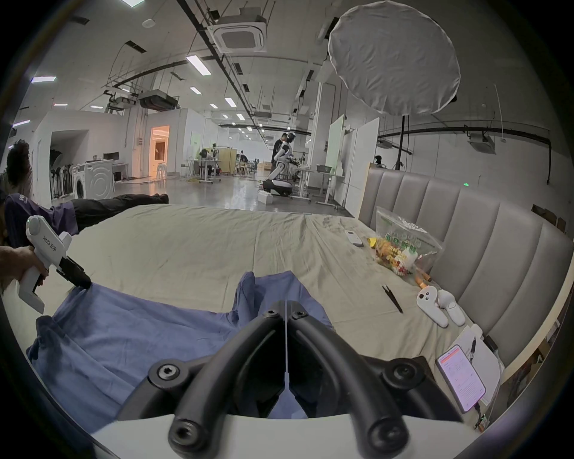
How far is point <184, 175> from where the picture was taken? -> I'd estimate 5636 millimetres.
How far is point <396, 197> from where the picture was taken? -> I'd estimate 676 millimetres.
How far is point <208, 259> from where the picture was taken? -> I'd estimate 452 millimetres.
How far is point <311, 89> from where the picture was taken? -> I'd estimate 5179 millimetres.
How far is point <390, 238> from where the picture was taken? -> I'd estimate 467 millimetres.
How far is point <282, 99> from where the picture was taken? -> I'd estimate 6017 millimetres.
